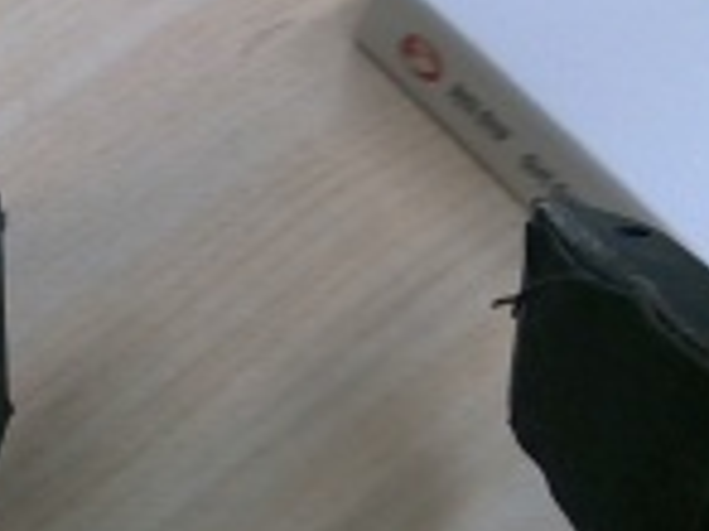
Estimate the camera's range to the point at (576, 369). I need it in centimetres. 9.0 centimetres
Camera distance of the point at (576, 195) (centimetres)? 12.6 centimetres
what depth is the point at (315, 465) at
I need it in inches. 4.6 inches
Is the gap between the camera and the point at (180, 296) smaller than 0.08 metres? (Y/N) N
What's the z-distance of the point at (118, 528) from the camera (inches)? 4.3 inches
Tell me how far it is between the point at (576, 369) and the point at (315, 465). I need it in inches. 1.5 inches
